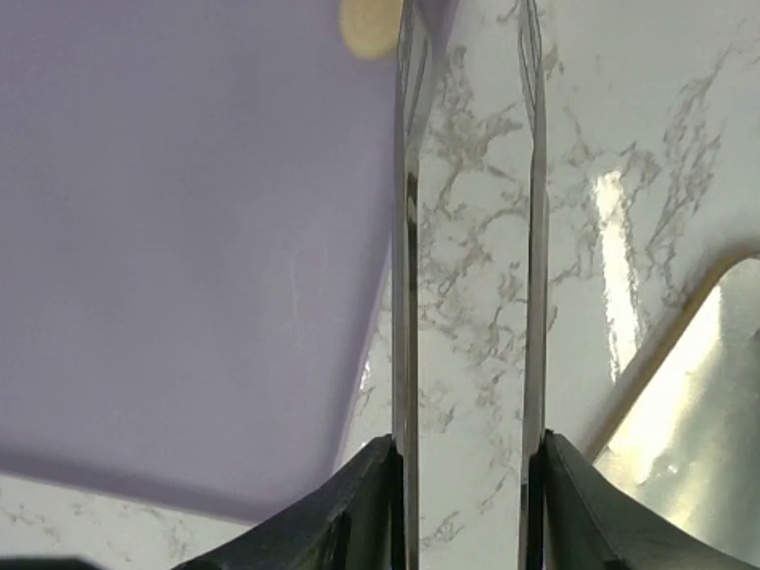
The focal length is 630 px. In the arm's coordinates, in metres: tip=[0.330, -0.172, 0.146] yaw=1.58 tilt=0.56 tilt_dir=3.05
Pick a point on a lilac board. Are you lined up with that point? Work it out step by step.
Lilac board: pixel (172, 151)
Where the gripper would land: (450, 319)
Gap right in the picture ≈ -0.106 m
Gap up in the picture ≈ 0.070 m
Picture right, in the arm's axes = (cos(yaw), sin(yaw)) = (cos(1.58), sin(1.58)) = (-0.009, 1.000)
Picture up, in the arm's axes = (-sin(yaw), cos(yaw)) = (-1.000, -0.009)
Move = gap right × picture right + gap up × picture up = -0.106 × (-0.009, 1.000) + 0.070 × (-1.000, -0.009) = (-0.069, -0.107) m
Target = tip + move = (0.330, -0.172) + (-0.069, -0.107) = (0.261, -0.279) m
Distance to move = √((-0.069)² + (-0.107)²) = 0.127 m
Lined up (within 0.02 m)? 0.127 ≥ 0.02, so no
